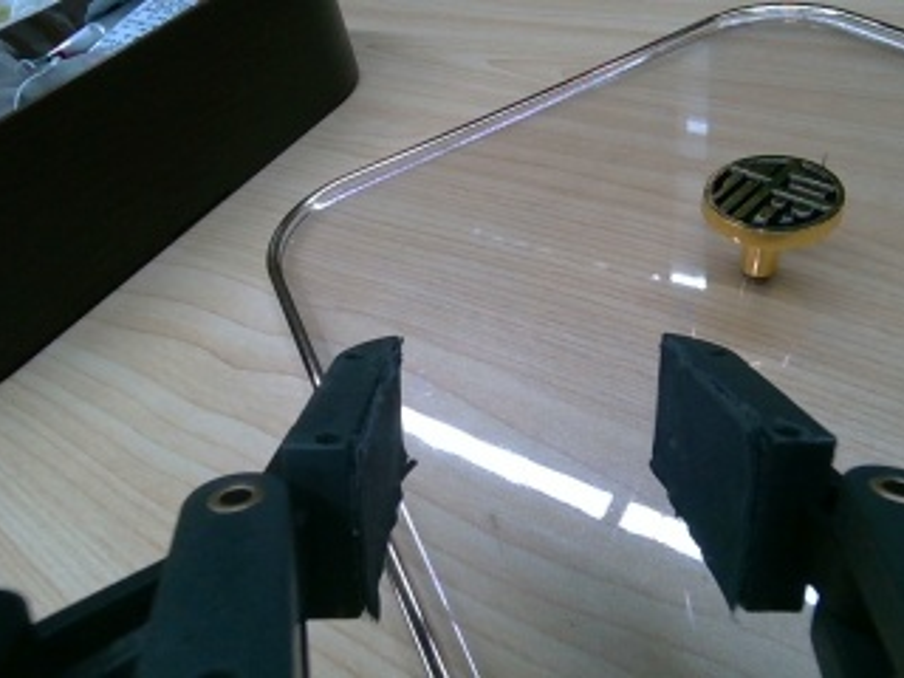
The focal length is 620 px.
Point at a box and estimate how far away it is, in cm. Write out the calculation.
Position in the image: (94, 182)
Endpoints: (43, 100), (139, 266)
Size in pixels = √((139 - 43)² + (266 - 100)²) = 192 px
Real size ≈ 6.1 cm
Depth = focal length · real size / size in pixels = 620 · 6.1 / 192 = 19.7 cm
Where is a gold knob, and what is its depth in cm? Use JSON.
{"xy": [775, 199], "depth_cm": 15.2}
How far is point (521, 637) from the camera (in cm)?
12.3
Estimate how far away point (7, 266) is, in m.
0.188
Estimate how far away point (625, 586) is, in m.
0.126
